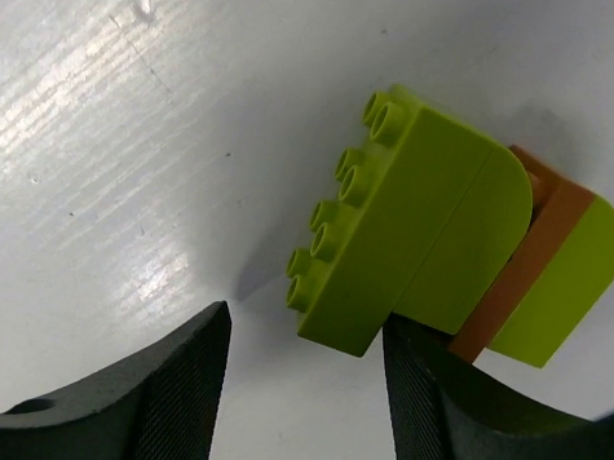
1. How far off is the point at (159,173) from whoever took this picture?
13.9cm.
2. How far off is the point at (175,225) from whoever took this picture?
14.6cm.
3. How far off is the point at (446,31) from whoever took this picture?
12.6cm.
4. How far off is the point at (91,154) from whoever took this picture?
13.7cm.
